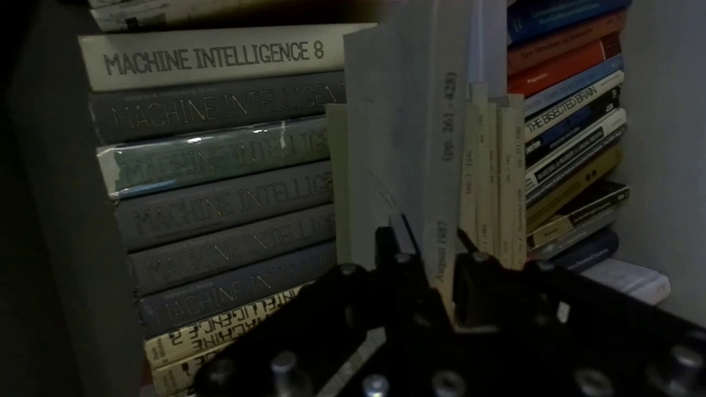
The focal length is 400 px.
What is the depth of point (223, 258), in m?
0.359
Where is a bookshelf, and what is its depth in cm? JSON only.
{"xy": [660, 226], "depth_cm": 55.5}
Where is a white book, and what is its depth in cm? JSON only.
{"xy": [182, 57], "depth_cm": 32.0}
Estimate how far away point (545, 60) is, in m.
0.499
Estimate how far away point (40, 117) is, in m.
0.416
